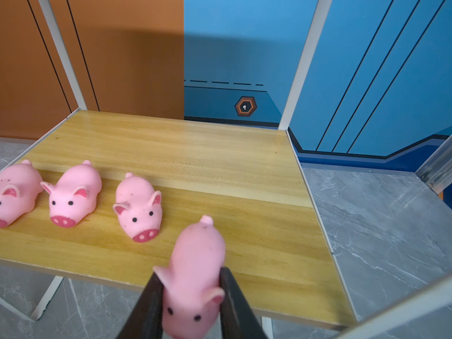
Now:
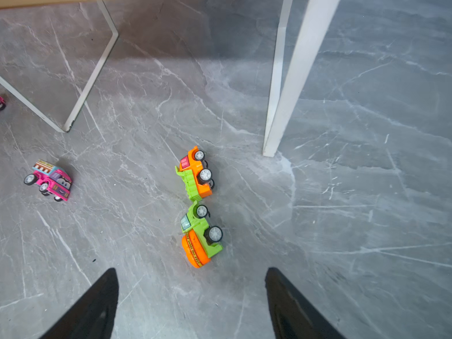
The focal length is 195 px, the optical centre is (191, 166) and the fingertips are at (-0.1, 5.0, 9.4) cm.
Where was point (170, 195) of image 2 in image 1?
out of view
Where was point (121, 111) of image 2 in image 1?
[110, 289]
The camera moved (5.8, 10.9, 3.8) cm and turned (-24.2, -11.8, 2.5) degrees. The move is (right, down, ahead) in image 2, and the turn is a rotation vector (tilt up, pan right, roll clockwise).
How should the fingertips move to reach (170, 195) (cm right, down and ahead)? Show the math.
In image 1: out of view, so can't triangulate
Depth by eye ≈ 21.9 cm
Right of the camera ≈ -2.4 cm
Down from the camera ≈ 3.1 cm
Offset = (right, down, depth) - fingertips = (-2.4, 3.1, 21.9) - (-0.1, 5.0, 9.4) = (-2.3, -1.9, 12.5) cm
Would closing now pinch that exact spot? no
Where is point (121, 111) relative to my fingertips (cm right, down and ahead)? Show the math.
In image 1: (110, 289)
Lens distortion: small, but non-square pixels can throw off triangulation
Depth by eye ≈ 28.3 cm
Right of the camera ≈ -10.2 cm
Down from the camera ≈ -7.5 cm
Offset = (right, down, depth) - fingertips = (-10.2, -7.5, 28.3) - (-0.1, 5.0, 9.4) = (-10.1, -12.5, 18.9) cm
Would closing now pinch that exact spot? no
